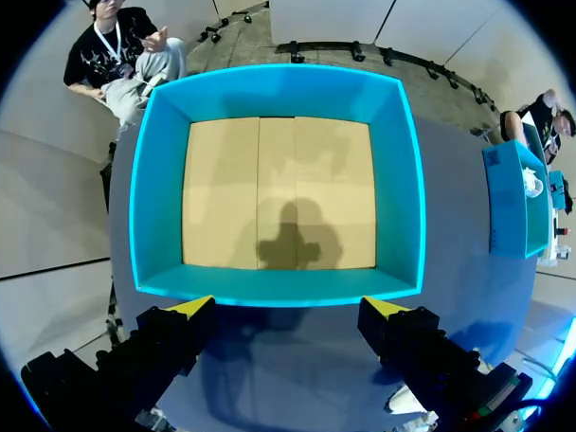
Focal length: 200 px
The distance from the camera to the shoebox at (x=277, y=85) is 25 cm.
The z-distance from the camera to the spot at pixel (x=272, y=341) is 33 cm.
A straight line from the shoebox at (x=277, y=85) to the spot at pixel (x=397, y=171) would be 22 cm long.
